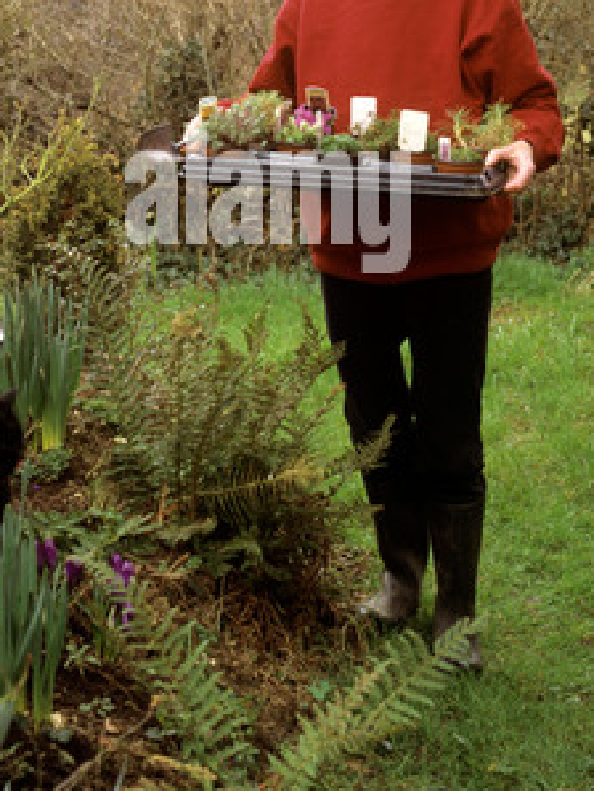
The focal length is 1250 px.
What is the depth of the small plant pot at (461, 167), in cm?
296.7
